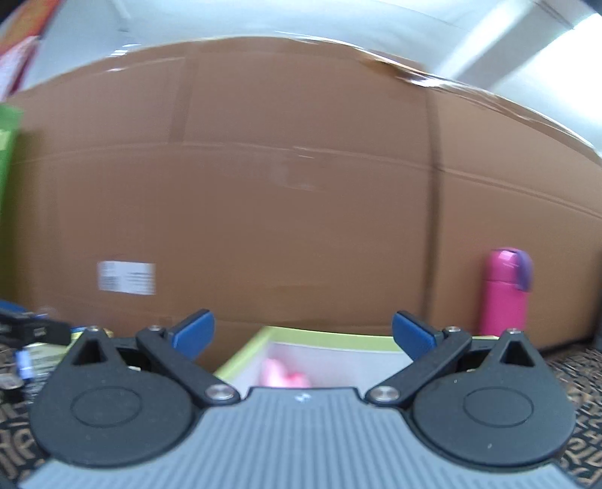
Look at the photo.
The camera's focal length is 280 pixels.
<question>In this picture, how far from the camera is point (147, 173)?</question>
<answer>That's 11.2 in.</answer>
<question>Estimate depth: point (457, 117).</question>
<answer>Point (457, 117) sits about 11.9 in away.</answer>
<question>Say the depth of point (309, 131).</question>
<answer>The camera is 11.6 in from point (309, 131).</answer>
<question>Find the depth of point (510, 168).</question>
<answer>12.2 in or so.</answer>
<question>Judge whether point (523, 286) lies more than 20 in away from the camera.</question>
<answer>no</answer>
<question>What's the depth to point (490, 211)?</question>
<answer>Roughly 12.2 in.</answer>
<question>From the camera's point of view, is point (278, 56) more than 20 in away?</question>
<answer>no</answer>
